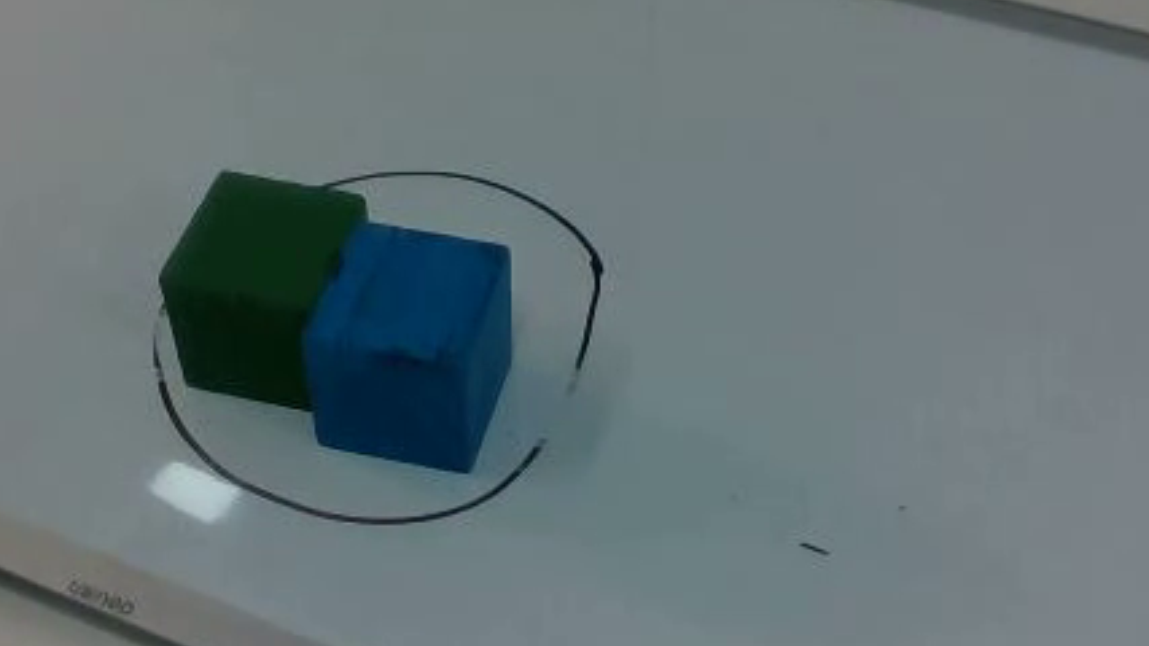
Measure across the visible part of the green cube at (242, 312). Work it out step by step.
Physical size ≈ 6.7 cm
Edges: (219, 391), (282, 183)
Size in the image = √((282 - 219)² + (391 - 183)²) = 217 px
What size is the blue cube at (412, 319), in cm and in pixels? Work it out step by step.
Physical size ≈ 6.7 cm
Edges: (389, 457), (427, 231)
Size in the image = √((427 - 389)² + (457 - 231)²) = 229 px
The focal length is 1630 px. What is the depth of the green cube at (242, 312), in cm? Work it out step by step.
Distance from the camera = focal length · physical size / size in the image = 1630 · 6.7 / 217 = 50.3 cm
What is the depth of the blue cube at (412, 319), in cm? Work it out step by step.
Distance from the camera = focal length · physical size / size in the image = 1630 · 6.7 / 229 = 47.7 cm
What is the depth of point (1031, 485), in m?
0.477
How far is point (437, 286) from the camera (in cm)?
46.7
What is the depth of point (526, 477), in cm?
48.6
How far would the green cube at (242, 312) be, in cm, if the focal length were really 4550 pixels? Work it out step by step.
Distance from the camera = focal length · physical size / size in the image = 4550 · 6.7 / 217 = 140.5 cm
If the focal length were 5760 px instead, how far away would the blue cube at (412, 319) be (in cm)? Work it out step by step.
Distance from the camera = focal length · physical size / size in the image = 5760 · 6.7 / 229 = 168.5 cm
